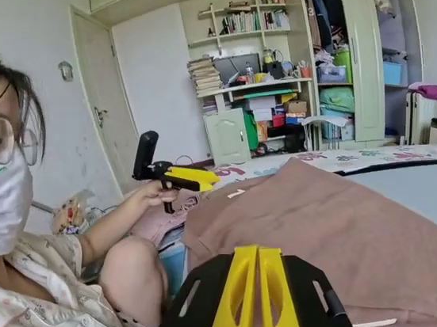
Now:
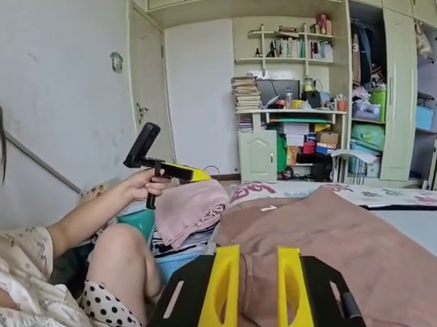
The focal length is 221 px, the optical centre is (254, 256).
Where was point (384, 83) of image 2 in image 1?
[346, 43]
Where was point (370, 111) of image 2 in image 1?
[336, 73]
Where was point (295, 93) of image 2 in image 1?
[255, 66]
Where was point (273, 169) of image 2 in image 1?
[245, 148]
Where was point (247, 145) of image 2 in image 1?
[214, 128]
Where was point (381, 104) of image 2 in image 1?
[346, 64]
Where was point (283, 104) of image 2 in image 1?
[245, 80]
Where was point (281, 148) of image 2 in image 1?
[249, 125]
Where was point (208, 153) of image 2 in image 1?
[178, 143]
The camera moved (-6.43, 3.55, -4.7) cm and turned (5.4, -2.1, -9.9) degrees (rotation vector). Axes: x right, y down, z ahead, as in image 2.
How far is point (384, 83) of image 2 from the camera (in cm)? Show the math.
Same point in image 1: (346, 43)
Lens distortion: too large to triangulate
Estimated depth ≈ 266.2 cm
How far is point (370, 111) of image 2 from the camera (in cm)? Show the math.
Same point in image 1: (336, 73)
Lens distortion: too large to triangulate
Estimated depth ≈ 293.9 cm
